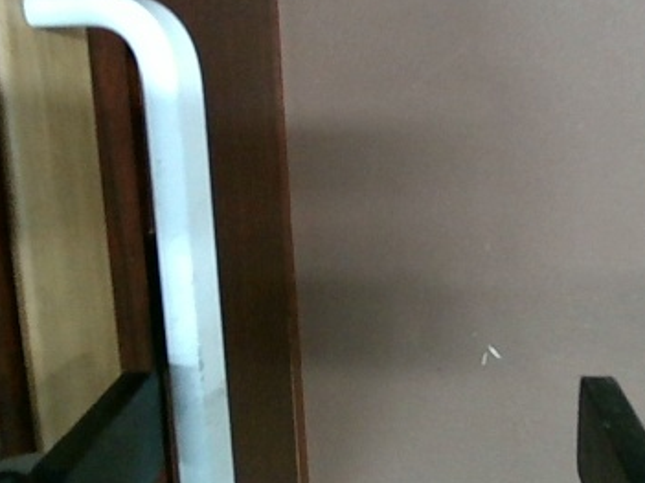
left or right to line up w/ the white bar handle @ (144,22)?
Left
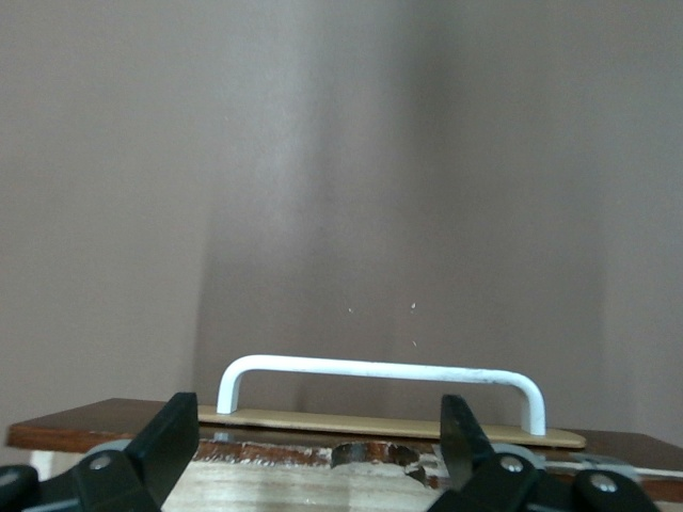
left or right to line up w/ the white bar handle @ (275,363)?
Left
